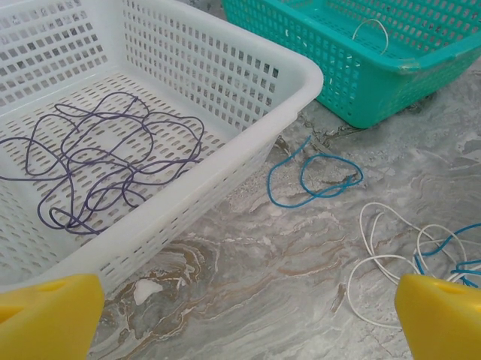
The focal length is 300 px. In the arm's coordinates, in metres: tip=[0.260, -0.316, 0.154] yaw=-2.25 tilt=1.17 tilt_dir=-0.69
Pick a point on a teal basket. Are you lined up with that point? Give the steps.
Teal basket: pixel (376, 74)
Spot straight below the gripper: below the image
Error right in the image ≈ 0.117 m
Error up in the image ≈ 0.210 m
Image right, in the arm's axes = (cos(yaw), sin(yaw)) = (cos(-2.25), sin(-2.25)) = (-0.628, -0.778)
Image up, in the arm's axes = (-sin(yaw), cos(yaw)) = (0.778, -0.628)
Move = error right × image right + error up × image up = 0.117 × (-0.628, -0.778) + 0.210 × (0.778, -0.628) = (0.090, -0.223) m
New position = tip + move = (0.260, -0.316) + (0.090, -0.223) = (0.350, -0.539) m
Distance to move = √(0.090² + (-0.223)²) = 0.240 m
Lined up (within 0.02 m)? 0.240 ≥ 0.02, so no
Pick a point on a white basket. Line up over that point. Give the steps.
White basket: pixel (74, 52)
Spot straight below the gripper: below the image
Error right in the image ≈ -0.220 m
Error up in the image ≈ 0.334 m
Image right, in the arm's axes = (cos(yaw), sin(yaw)) = (cos(-2.25), sin(-2.25)) = (-0.628, -0.778)
Image up, in the arm's axes = (-sin(yaw), cos(yaw)) = (0.778, -0.628)
Move = error right × image right + error up × image up = -0.220 × (-0.628, -0.778) + 0.334 × (0.778, -0.628) = (0.398, -0.039) m
New position = tip + move = (0.260, -0.316) + (0.398, -0.039) = (0.658, -0.355) m
Distance to move = √(0.398² + (-0.039)²) = 0.400 m
Already lined up (within 0.02 m)? 0.400 ≥ 0.02, so no
